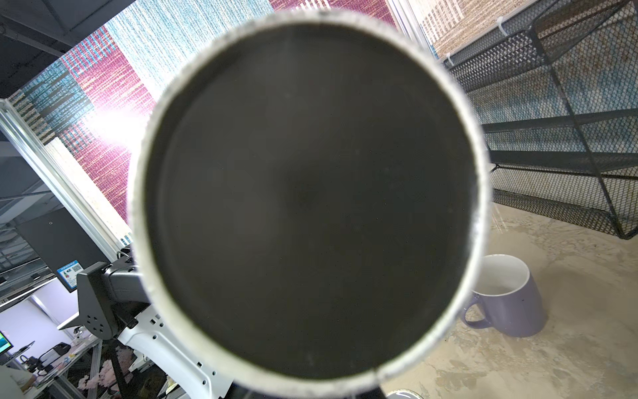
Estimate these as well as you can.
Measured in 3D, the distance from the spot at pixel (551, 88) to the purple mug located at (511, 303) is 377 mm.
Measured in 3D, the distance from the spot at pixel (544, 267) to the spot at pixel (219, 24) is 885 mm.
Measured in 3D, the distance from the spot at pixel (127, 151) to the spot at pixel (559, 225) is 1059 mm.
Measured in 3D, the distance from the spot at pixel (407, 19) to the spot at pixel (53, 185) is 1042 mm.
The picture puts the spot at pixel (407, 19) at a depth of 599 mm.
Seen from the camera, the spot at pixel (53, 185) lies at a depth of 608 mm.
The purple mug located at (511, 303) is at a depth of 321 mm.
